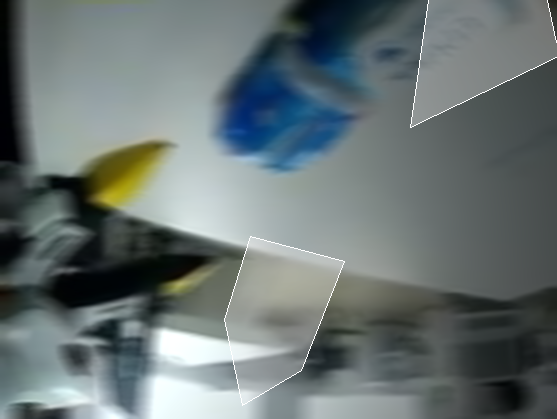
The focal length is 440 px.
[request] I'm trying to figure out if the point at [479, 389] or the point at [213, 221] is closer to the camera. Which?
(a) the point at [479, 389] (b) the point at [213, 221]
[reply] b
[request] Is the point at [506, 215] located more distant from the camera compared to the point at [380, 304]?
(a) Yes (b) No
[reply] b
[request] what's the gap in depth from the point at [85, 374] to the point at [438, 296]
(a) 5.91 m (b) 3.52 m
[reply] b
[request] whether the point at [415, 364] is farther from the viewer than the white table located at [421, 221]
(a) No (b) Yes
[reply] b
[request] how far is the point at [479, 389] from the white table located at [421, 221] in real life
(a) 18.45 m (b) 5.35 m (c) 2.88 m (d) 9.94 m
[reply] c
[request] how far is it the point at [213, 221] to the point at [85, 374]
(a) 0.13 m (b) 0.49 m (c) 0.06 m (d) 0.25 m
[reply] b
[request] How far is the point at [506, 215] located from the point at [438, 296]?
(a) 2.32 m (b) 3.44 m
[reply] b
